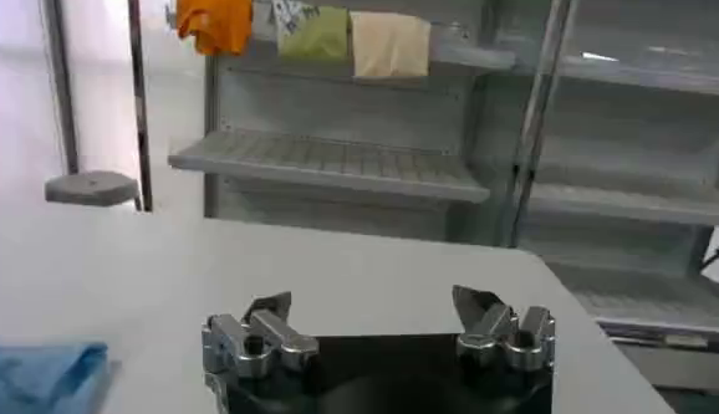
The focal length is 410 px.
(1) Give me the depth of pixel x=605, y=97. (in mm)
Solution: Maybe 1400 mm.
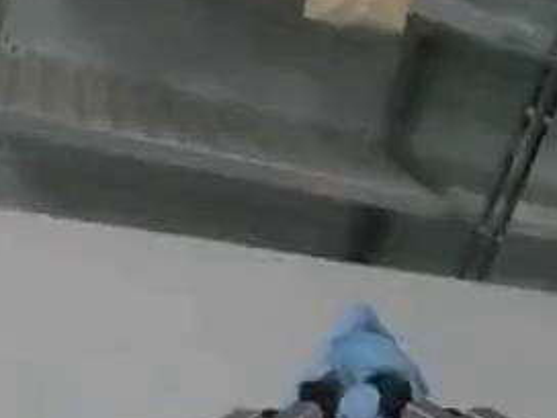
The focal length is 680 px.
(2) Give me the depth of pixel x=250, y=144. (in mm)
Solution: Maybe 1287 mm.
